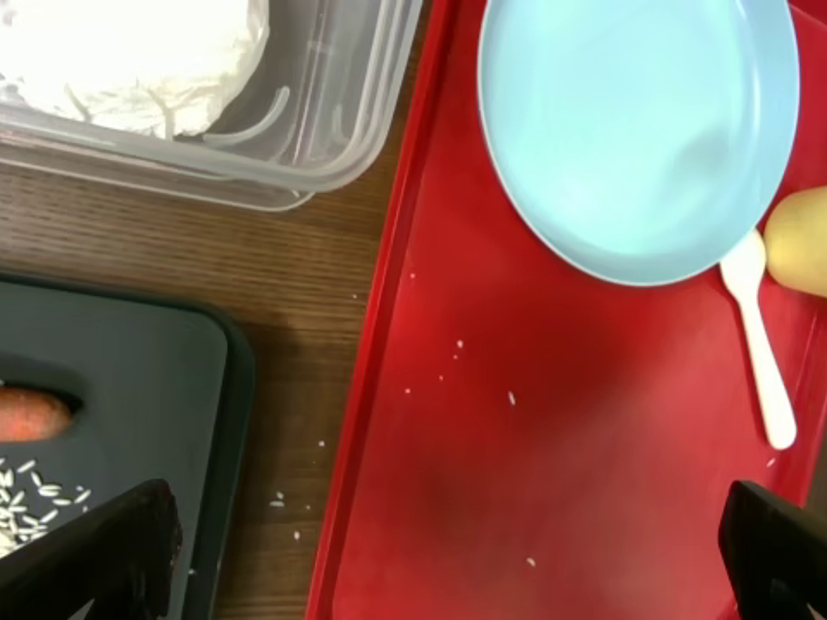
To be level with the red tray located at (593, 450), the gripper must still advance 16.7 cm.
In the gripper's forward direction, the gap from the tips to the plate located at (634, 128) measures 22.3 cm.
The gripper is lined up with the plate once it moves 9.1 cm to the right and 3.2 cm up.
Laterally, the red tray lies away from the gripper tips by 7.5 cm to the right.
